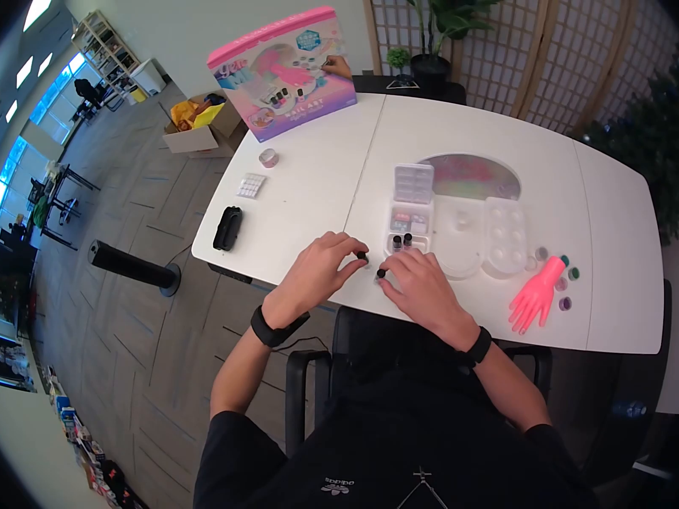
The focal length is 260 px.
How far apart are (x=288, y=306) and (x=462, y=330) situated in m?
0.249

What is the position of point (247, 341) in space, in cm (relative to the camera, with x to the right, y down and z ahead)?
(-13.6, 12.9, 35.4)

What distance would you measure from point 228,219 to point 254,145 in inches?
9.90

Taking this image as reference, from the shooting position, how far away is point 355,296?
515 mm

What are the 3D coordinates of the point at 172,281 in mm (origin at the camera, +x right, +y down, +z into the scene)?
(-1188, 199, 1570)

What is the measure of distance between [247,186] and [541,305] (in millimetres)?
749

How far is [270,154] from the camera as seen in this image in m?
0.641

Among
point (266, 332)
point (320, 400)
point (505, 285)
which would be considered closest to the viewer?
point (266, 332)

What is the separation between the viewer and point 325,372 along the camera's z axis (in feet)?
2.260

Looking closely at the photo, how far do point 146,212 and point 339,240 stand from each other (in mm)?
2426

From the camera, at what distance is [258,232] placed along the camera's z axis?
61.2 centimetres

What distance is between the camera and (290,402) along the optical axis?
492 millimetres

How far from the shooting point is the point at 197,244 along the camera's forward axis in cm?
63.5

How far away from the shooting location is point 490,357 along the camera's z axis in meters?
0.333

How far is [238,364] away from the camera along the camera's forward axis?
0.347 metres

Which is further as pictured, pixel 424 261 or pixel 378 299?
pixel 378 299

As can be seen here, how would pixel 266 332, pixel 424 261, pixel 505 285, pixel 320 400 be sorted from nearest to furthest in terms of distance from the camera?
pixel 266 332 < pixel 424 261 < pixel 505 285 < pixel 320 400

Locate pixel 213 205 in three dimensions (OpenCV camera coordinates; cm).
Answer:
(-35.4, -13.7, 66.4)

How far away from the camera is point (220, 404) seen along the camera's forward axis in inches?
13.31

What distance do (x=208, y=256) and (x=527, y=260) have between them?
747mm

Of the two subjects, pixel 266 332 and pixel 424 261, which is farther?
pixel 424 261

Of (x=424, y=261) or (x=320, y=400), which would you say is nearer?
(x=424, y=261)

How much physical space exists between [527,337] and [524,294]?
0.086m
